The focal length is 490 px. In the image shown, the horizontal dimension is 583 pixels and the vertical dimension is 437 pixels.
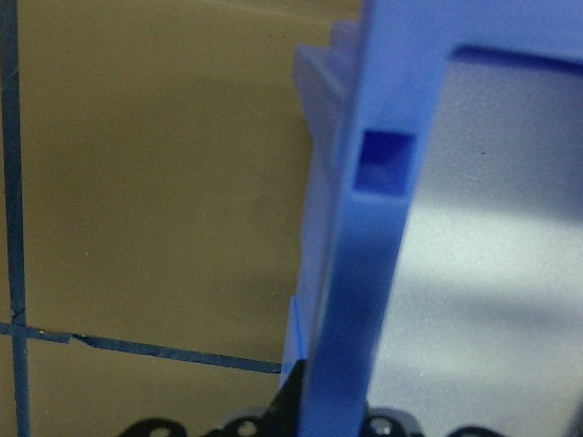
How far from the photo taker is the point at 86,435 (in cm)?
37.5

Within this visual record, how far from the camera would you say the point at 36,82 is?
270mm

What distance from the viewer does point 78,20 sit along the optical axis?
258mm

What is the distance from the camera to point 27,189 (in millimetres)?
295

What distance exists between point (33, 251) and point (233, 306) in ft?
0.440

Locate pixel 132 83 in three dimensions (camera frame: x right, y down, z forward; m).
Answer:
(-0.089, -0.076, 0.272)

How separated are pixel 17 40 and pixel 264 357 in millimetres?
251

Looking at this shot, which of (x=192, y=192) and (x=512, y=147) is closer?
(x=512, y=147)

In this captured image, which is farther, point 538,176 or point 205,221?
point 205,221

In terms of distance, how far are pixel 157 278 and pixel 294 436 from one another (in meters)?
0.229

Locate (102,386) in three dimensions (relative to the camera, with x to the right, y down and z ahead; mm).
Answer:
(-138, 123, 357)

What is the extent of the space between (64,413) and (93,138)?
8.54 inches

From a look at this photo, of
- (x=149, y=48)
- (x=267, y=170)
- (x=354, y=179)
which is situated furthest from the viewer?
(x=267, y=170)

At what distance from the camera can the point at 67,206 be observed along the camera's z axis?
11.80 inches

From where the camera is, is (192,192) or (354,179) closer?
(354,179)

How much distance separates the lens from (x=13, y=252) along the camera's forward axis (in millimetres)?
311

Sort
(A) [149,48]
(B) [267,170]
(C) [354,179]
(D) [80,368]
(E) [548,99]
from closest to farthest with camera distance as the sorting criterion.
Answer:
1. (C) [354,179]
2. (E) [548,99]
3. (A) [149,48]
4. (B) [267,170]
5. (D) [80,368]

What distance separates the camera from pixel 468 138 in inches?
7.27

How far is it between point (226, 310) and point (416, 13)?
280 millimetres

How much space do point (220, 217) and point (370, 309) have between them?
0.218 metres

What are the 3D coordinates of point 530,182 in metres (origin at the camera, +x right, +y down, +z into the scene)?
(0.094, -0.014, 0.193)

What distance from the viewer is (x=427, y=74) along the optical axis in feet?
0.270

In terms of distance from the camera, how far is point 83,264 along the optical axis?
31.6cm
